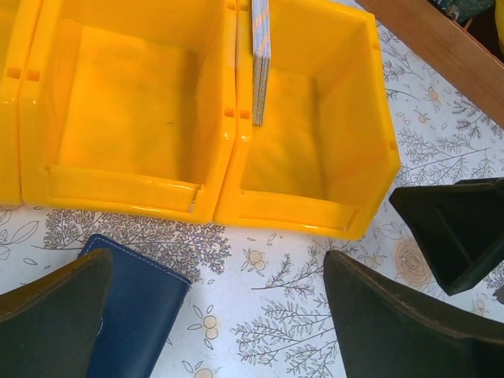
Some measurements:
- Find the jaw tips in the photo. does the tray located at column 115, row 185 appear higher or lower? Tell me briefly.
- The tray located at column 115, row 185 is higher in the photo.
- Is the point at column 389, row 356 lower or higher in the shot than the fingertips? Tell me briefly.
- The point at column 389, row 356 is lower in the shot.
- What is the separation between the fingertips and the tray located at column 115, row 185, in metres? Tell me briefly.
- The gap is 0.108 m.
